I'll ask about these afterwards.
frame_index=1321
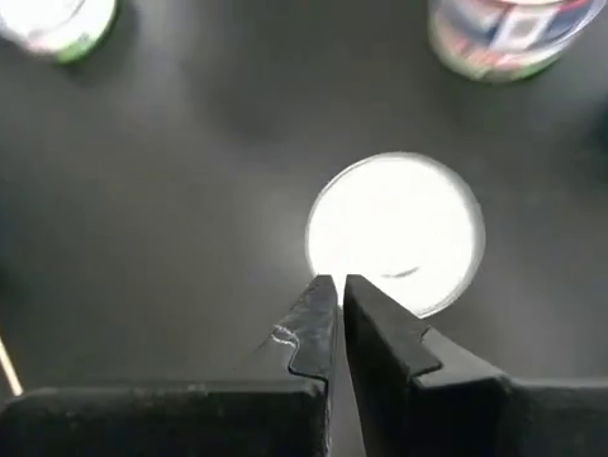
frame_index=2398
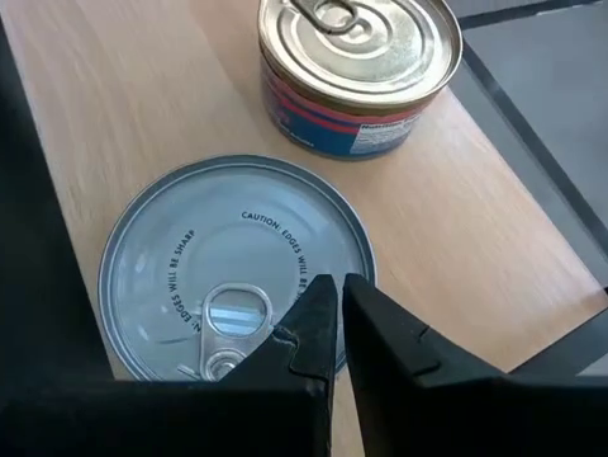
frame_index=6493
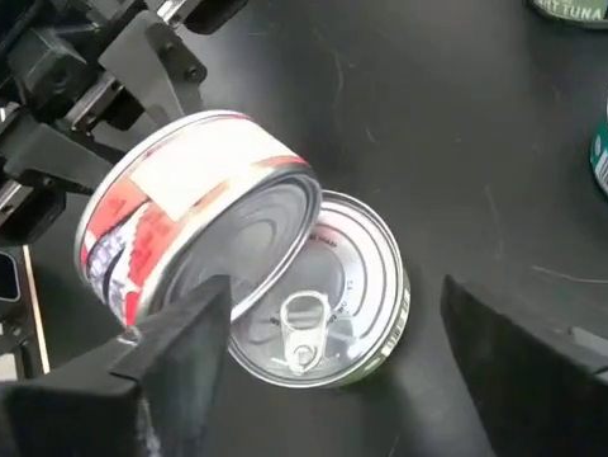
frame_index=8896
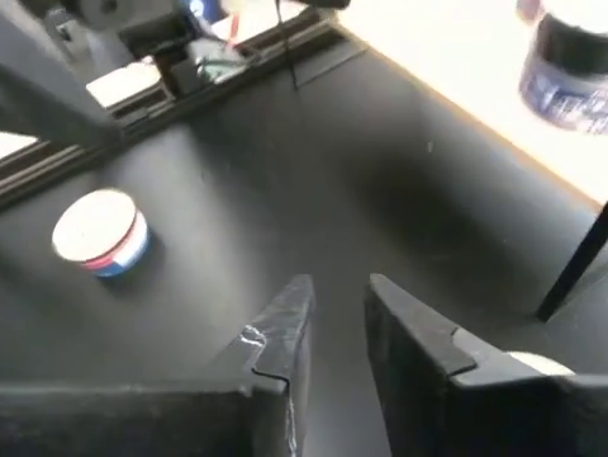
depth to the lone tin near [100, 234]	16 inches
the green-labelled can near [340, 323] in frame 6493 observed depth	6 inches
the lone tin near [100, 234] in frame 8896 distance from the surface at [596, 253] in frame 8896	16 inches
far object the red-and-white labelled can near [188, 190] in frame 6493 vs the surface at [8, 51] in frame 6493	the surface at [8, 51] in frame 6493
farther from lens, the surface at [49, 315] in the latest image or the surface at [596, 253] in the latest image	the surface at [49, 315] in the latest image
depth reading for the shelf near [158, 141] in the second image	7 inches
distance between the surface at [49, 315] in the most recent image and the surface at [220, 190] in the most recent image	9 inches
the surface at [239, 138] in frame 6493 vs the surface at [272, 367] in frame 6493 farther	the surface at [272, 367] in frame 6493
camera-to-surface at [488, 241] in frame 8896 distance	15 inches
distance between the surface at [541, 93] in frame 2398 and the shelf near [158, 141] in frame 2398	60 inches
